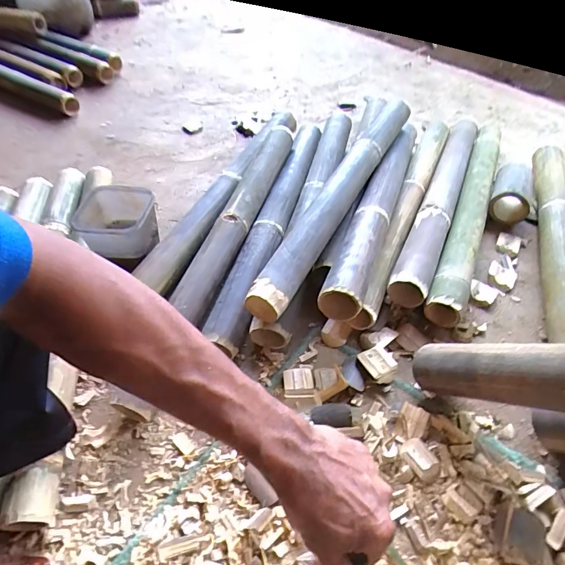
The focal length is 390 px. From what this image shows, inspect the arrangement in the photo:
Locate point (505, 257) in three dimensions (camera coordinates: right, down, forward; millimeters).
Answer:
(421, -47, 741)

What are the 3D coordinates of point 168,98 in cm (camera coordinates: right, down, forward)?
(-32.3, -52.1, 110.7)

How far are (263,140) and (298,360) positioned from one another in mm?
512

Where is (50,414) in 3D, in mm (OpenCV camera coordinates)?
(-269, 154, 455)

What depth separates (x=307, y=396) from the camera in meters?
0.547

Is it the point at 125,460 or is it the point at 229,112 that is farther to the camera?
the point at 229,112

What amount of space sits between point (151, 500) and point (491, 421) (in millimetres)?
466

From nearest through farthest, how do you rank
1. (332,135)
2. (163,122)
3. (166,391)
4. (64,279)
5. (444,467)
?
1. (64,279)
2. (166,391)
3. (444,467)
4. (332,135)
5. (163,122)

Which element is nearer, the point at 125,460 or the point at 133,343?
the point at 133,343

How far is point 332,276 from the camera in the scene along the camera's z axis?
0.562 metres

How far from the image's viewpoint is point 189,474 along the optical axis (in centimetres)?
50.4

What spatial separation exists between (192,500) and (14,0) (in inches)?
63.52

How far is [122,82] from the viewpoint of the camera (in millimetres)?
1165

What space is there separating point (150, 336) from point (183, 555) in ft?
1.024

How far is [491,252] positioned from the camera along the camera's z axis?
0.755 metres

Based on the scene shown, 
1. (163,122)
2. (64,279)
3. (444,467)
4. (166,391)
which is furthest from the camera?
(163,122)

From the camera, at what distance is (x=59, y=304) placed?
10.06 inches

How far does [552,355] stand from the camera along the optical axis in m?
0.409

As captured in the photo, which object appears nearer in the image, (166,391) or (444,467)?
(166,391)

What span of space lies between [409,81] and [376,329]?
35.44 inches

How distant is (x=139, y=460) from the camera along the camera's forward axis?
519mm

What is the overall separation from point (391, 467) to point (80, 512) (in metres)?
0.389

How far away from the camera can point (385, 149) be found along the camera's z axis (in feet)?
2.667
